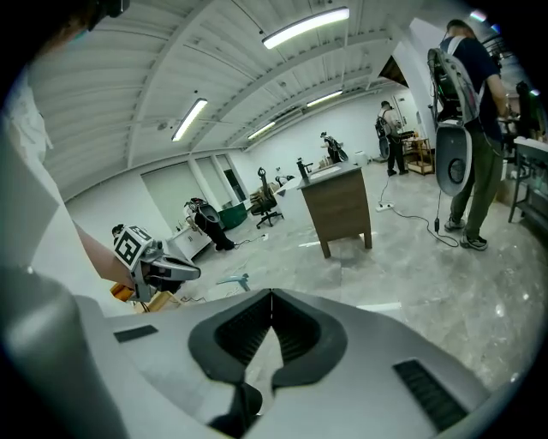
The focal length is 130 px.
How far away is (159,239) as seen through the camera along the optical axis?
2328 millimetres

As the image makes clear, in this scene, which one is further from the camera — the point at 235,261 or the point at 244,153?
the point at 244,153

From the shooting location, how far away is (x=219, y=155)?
14.446ft

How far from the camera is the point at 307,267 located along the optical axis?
121.9 cm

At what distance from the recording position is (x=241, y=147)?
4.915 m

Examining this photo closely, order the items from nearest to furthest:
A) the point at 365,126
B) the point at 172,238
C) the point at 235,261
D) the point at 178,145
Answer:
the point at 235,261 → the point at 172,238 → the point at 178,145 → the point at 365,126

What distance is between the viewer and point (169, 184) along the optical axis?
2.781 metres

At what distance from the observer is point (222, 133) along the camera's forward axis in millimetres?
3434

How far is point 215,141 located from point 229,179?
57.23 inches

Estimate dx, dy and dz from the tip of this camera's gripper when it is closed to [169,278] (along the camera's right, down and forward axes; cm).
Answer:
(-21.1, 5.8, 10.4)

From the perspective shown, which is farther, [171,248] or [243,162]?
[243,162]

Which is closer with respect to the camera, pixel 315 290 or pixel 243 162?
pixel 315 290

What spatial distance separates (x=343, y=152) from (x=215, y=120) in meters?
3.965

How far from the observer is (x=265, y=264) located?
1.560m

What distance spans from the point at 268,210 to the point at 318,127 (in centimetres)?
397.1

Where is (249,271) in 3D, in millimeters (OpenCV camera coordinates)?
(-323, 596, 1563)

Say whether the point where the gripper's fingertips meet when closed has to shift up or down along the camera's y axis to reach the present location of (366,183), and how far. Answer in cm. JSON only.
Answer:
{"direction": "up", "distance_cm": 94.1}

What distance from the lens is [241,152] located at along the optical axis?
17.311 feet

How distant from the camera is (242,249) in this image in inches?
85.81

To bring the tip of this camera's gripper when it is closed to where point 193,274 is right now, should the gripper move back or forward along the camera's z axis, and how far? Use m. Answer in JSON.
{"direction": "forward", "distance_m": 0.136}

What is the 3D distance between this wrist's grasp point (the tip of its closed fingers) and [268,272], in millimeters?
1388

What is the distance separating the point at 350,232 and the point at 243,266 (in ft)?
4.563

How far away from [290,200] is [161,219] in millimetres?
2941

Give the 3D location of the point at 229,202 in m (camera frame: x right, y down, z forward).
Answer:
(-1.683, -0.788, 4.625)

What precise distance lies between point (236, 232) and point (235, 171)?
3.039m

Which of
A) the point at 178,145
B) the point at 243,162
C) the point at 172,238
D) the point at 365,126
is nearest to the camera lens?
the point at 172,238

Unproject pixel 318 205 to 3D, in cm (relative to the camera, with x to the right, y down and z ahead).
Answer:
(33.5, -14.6, 98.0)
